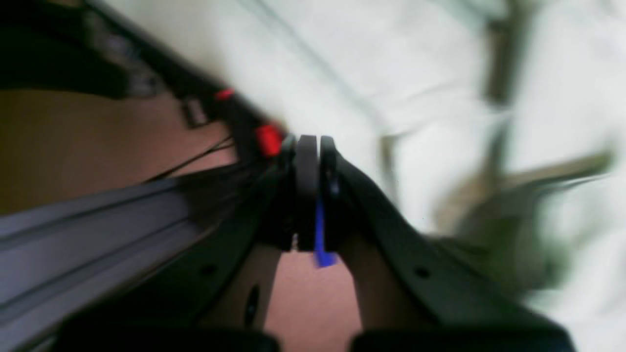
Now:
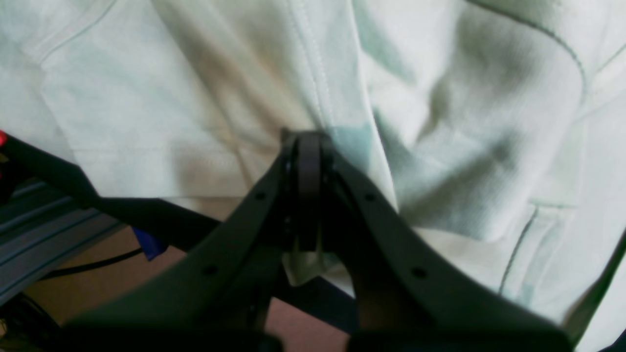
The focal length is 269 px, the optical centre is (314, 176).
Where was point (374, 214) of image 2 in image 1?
on the gripper
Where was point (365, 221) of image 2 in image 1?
on the gripper
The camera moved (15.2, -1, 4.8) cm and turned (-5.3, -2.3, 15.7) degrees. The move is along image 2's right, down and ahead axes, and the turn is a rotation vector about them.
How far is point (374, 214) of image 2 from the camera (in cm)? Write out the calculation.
Match in image 1: it moves with the camera, so can't triangulate
Depth by eye ≈ 7.5 cm
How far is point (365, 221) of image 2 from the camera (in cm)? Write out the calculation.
Match in image 1: it moves with the camera, so can't triangulate
Depth by eye ≈ 7.3 cm
